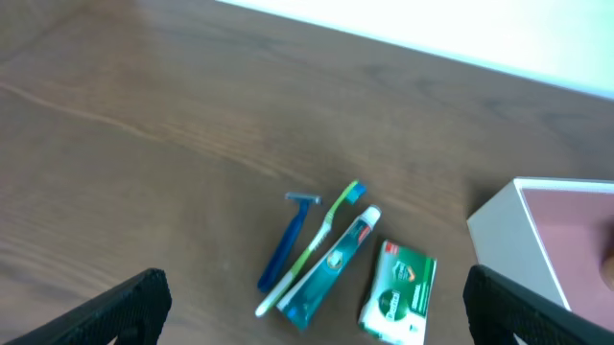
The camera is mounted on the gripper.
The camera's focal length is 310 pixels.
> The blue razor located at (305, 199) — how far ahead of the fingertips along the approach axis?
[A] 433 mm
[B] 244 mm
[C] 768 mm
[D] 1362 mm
[B] 244 mm
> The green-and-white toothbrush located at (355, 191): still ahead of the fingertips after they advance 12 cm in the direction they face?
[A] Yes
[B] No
[A] Yes
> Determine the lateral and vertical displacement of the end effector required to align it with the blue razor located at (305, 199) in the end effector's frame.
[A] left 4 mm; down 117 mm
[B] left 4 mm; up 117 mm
[A] left 4 mm; down 117 mm
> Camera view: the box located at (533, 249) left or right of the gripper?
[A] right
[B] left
[A] right
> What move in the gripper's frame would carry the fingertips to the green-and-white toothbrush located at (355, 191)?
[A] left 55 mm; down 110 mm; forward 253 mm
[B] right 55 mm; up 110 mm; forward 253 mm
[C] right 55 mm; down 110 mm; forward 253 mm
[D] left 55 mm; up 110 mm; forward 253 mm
[C] right 55 mm; down 110 mm; forward 253 mm
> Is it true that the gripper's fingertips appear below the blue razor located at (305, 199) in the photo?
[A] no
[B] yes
[B] yes
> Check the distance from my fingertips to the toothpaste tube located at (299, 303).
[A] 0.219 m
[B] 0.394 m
[A] 0.219 m
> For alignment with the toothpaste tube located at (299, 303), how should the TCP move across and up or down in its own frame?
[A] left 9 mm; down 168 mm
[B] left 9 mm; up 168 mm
[A] left 9 mm; down 168 mm
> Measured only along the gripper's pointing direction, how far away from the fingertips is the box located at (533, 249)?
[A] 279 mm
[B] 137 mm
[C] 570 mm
[B] 137 mm
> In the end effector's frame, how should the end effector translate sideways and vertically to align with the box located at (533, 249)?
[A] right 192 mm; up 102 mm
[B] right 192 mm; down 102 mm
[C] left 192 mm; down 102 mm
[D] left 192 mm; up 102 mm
[B] right 192 mm; down 102 mm
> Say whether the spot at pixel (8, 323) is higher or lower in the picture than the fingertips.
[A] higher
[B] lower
[B] lower
